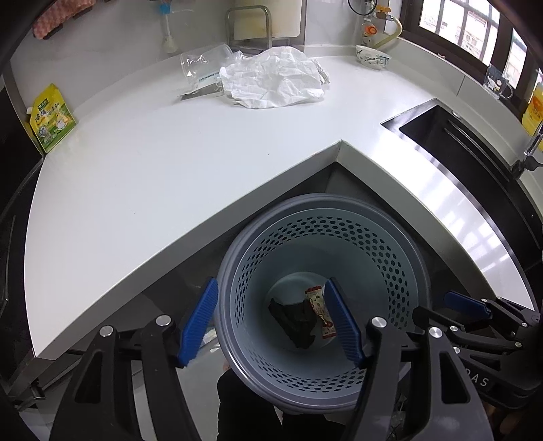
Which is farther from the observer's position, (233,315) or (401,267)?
(401,267)

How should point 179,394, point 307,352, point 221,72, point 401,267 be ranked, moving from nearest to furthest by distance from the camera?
point 179,394, point 401,267, point 221,72, point 307,352

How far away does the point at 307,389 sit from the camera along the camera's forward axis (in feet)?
0.62

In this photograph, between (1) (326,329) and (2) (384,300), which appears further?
(1) (326,329)

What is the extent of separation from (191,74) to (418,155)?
39.4 cm

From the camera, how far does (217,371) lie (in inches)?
29.23

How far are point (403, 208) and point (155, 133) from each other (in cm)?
34.2

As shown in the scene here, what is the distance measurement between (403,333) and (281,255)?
0.28m

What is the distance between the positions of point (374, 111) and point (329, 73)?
0.614ft

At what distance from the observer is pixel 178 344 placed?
6.6cm

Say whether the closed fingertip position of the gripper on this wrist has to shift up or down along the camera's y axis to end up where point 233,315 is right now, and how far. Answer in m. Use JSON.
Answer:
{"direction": "down", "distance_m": 0.066}

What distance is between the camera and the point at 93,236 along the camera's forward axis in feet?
0.53

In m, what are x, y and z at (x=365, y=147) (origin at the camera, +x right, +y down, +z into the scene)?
(0.114, -0.098, 0.221)

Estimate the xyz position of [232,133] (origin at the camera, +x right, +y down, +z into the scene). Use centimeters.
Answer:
(-4.6, -11.3, 22.9)

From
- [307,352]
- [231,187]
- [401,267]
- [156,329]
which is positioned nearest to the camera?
[156,329]

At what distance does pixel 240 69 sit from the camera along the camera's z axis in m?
0.27

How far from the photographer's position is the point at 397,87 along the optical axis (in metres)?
0.37

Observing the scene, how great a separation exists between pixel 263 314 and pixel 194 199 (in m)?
0.29

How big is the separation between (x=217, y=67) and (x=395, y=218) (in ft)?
1.27

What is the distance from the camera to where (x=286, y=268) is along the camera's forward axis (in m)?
0.41

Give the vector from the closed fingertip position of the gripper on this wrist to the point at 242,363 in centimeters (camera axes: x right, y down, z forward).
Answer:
(-2.8, 9.9, 4.1)

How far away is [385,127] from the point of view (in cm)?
25.1

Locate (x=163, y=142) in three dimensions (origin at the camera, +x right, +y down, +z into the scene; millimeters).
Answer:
(-140, -110, 228)

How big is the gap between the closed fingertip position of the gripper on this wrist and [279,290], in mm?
330

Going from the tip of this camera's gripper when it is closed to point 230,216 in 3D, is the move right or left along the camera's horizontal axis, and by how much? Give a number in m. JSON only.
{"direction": "left", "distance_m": 0.038}

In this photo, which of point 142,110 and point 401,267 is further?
point 142,110

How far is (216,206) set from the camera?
176mm
